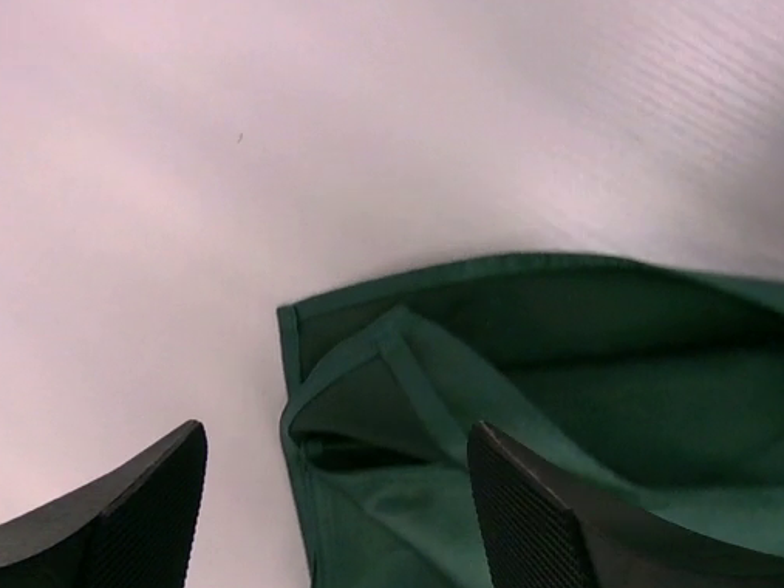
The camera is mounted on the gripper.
Operator: distance camera the dark green napkin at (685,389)
Give it in inches.
Robot: 7.8
Operator: Is the gripper currently to the right of the dark green napkin, so that it must move left? Write 1 for yes and 0 for no.
Robot: 0
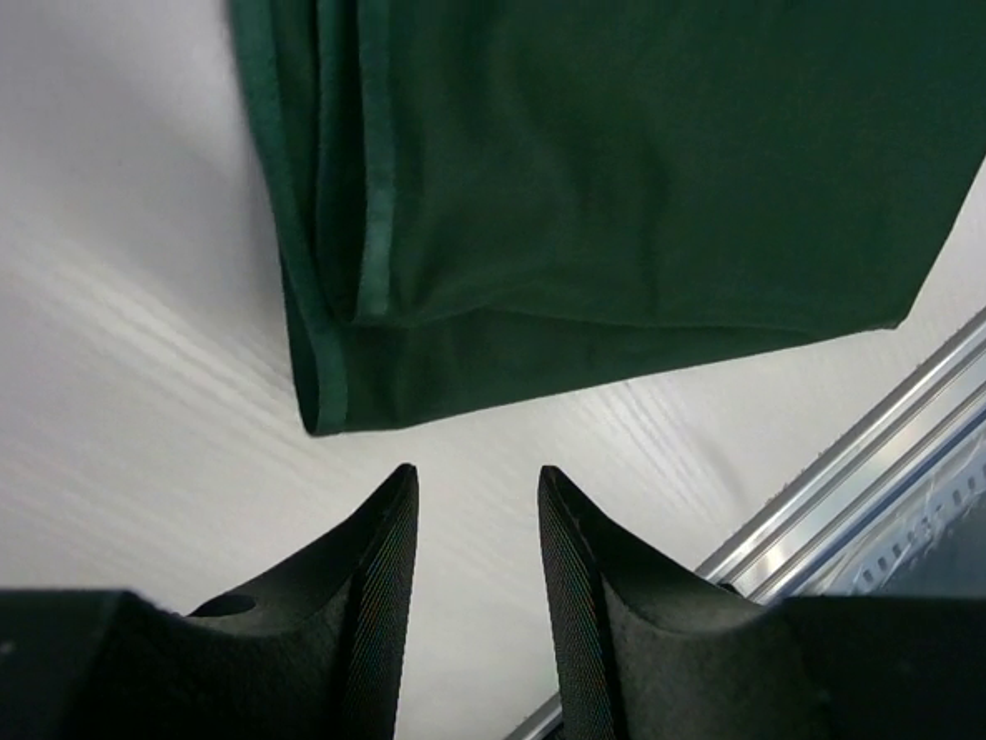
Operator: distance camera the cloth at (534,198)
Give it in inches.
Robot: 7.1
Operator: Is the gripper currently to the right of the cloth, so that it must move left? Write 1 for yes and 0 for no.
Robot: 0
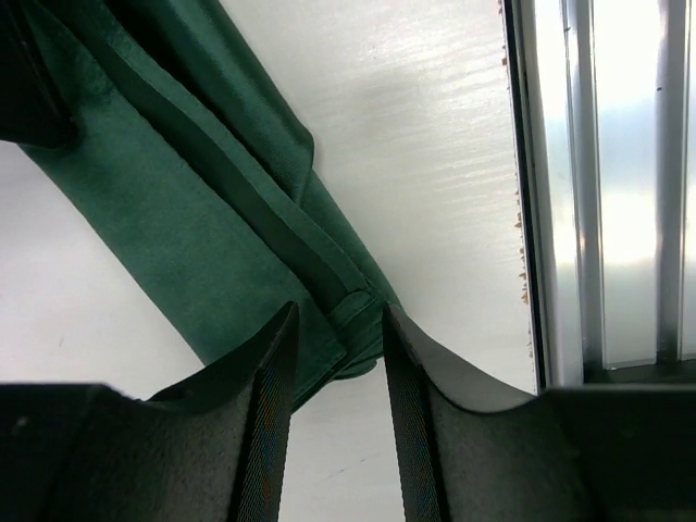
Operator: distance camera the cloth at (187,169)
Give it in inches.
Robot: 6.6
Operator: Is the gripper currently to the right of the cloth, so that it must move left? Write 1 for yes and 0 for no.
Robot: 1
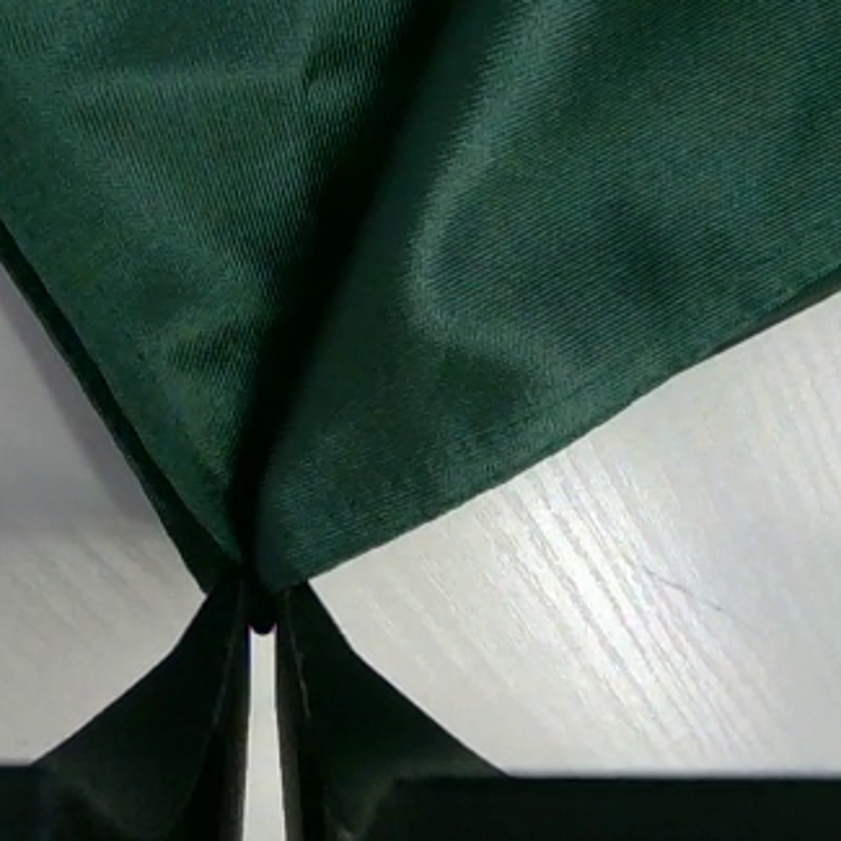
Operator: distance camera the cloth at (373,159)
Give it in inches.
Robot: 5.2
Operator: Is the gripper currently to the right of the cloth, so that it must move left? Write 1 for yes and 0 for no.
Robot: 0
